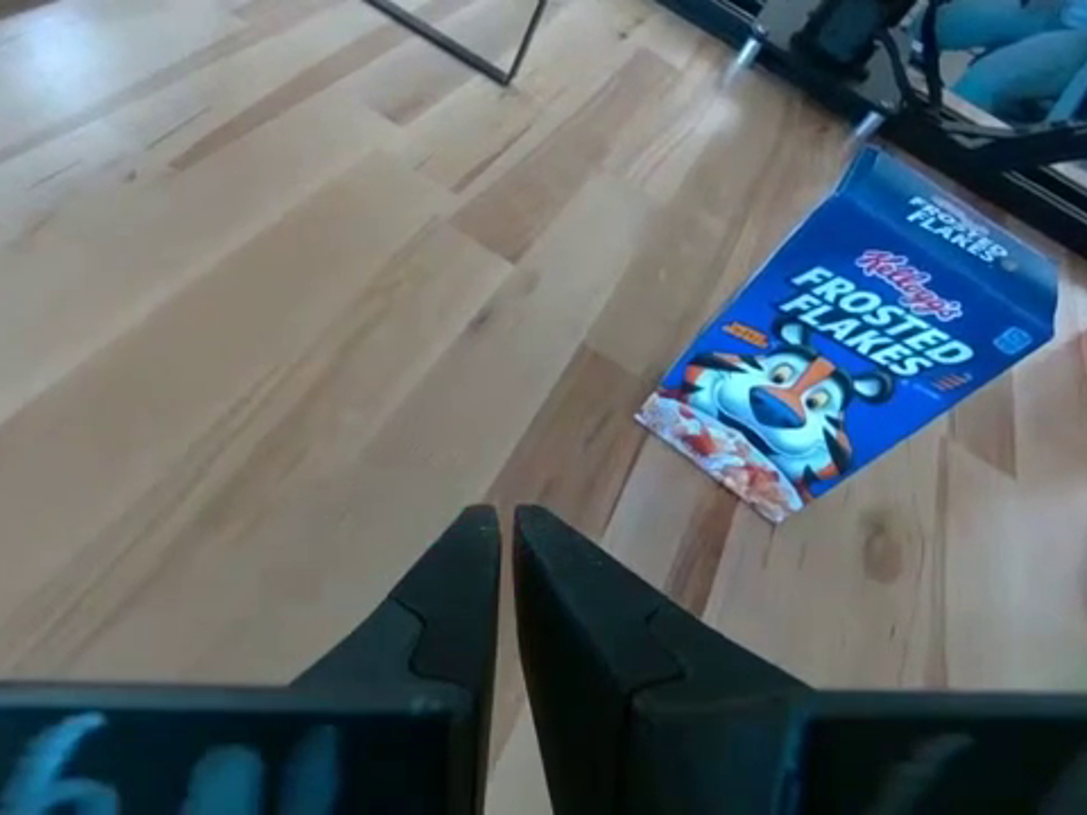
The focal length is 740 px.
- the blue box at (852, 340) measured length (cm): 12.5
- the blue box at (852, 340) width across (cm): 7.1
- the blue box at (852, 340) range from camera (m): 0.234
